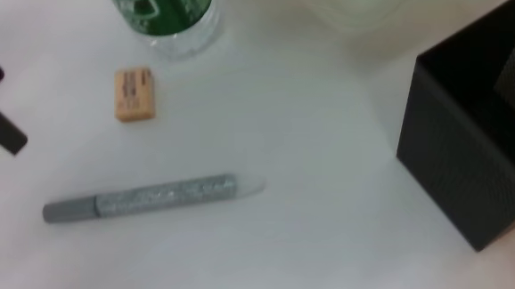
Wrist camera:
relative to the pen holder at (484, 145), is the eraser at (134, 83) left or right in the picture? left
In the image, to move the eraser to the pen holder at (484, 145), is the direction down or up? down
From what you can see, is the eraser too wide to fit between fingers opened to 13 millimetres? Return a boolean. true
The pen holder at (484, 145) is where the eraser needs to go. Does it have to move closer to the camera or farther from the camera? closer
